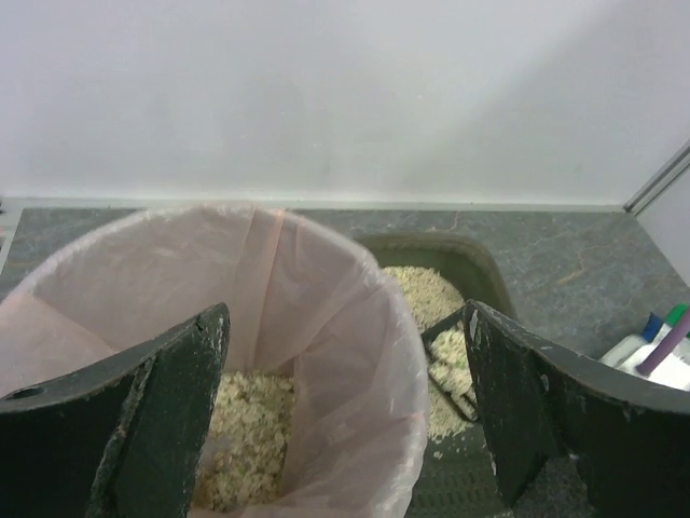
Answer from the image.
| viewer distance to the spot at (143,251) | 30 centimetres. |
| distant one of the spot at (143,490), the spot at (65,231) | The spot at (65,231). |
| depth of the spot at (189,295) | 36 centimetres. |
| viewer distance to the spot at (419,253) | 62 centimetres. |
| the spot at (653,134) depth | 77 centimetres. |
